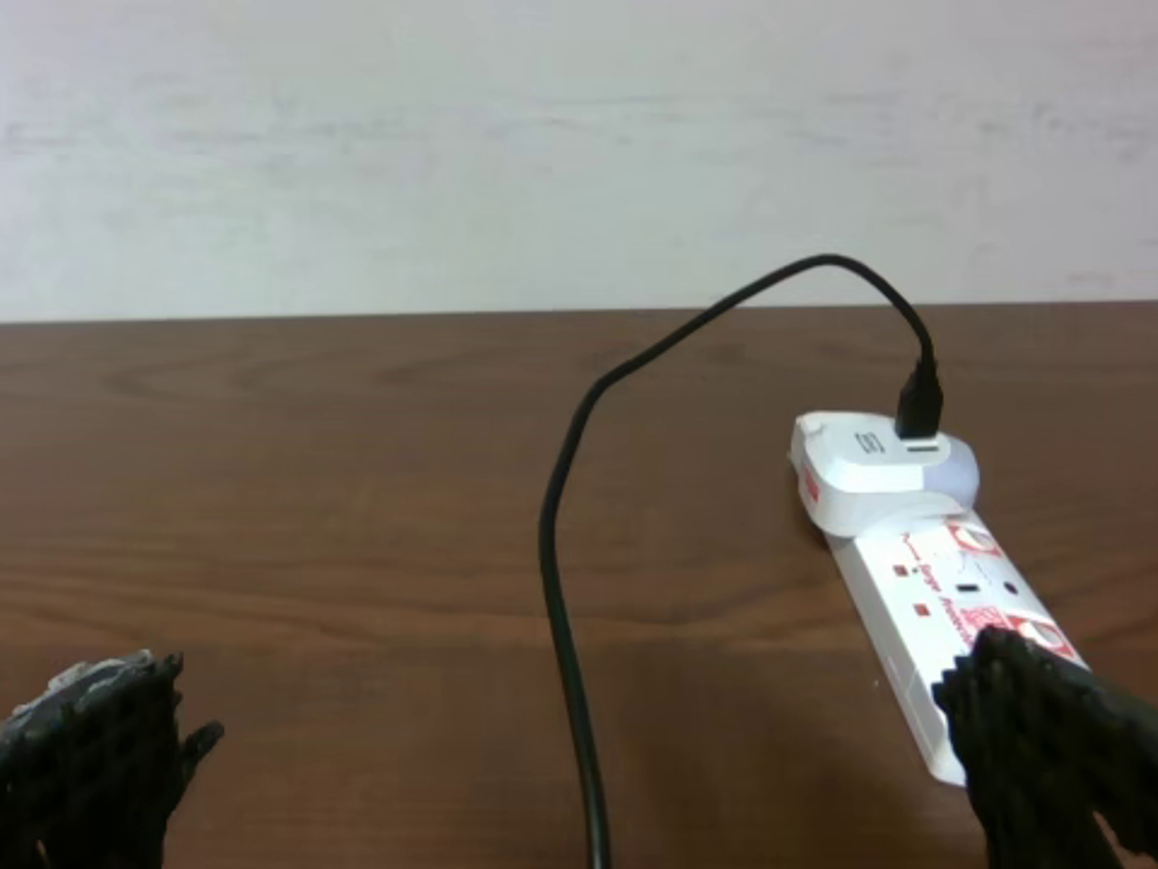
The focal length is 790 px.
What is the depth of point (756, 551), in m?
0.36
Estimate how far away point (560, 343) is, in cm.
56.0
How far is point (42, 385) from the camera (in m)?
0.55
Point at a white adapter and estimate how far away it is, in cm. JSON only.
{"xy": [886, 486], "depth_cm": 32.8}
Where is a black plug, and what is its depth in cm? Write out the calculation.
Location: (920, 409)
Edge pixels: (919, 360), (919, 438)
Apparent size = 438 − 360 = 78 px
True size ≈ 3.3 cm
Depth = focal length × true size ÷ apparent size = 790 × 3.3 ÷ 78 = 33.4 cm
